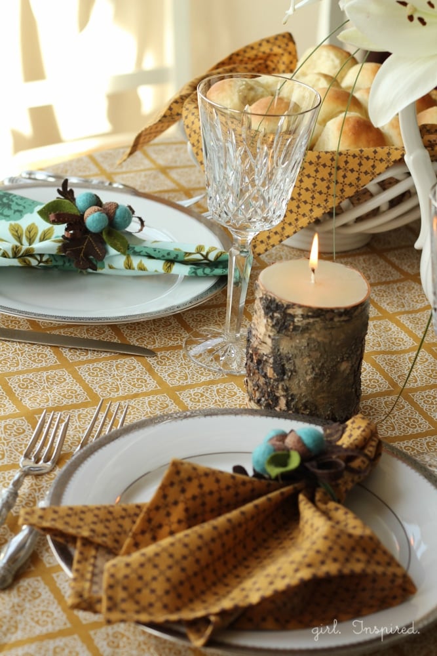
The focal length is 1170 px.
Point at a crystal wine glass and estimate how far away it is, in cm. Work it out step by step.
Position in the image: (246, 184)
Endpoints: (220, 370), (265, 76)
Size in the image = √((265 - 220)² + (370 - 76)²) = 297 px
Physical size ≈ 22.5 cm
Depth = focal length · physical size / size in the image = 1170 · 22.5 / 297 = 88.6 cm
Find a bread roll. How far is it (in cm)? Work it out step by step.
Position in the image: (349, 134)
Endpoints: (318, 137), (382, 132)
Size in the image = √((382 - 318)² + (137 - 132)²) = 64 px
Physical size ≈ 5.6 cm
Depth = focal length · physical size / size in the image = 1170 · 5.6 / 64 = 102.4 cm
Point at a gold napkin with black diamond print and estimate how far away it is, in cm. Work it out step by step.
Position in the image: (230, 553)
Endpoints: (24, 520), (384, 550)
Size in the image = √((384 - 24)² + (550 - 520)²) = 361 px
Physical size ≈ 20.2 cm
Depth = focal length · physical size / size in the image = 1170 · 20.2 / 361 = 65.5 cm
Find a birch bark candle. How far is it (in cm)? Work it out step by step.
Position in the image: (308, 338)
Endpoints: (301, 413), (316, 241)
Size in the image = √((316 - 301)² + (413 - 241)²) = 173 px
Physical size ≈ 11.8 cm
Depth = focal length · physical size / size in the image = 1170 · 11.8 / 173 = 79.8 cm
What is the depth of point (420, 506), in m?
0.726
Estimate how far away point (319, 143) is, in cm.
106.6
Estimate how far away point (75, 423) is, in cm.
83.8
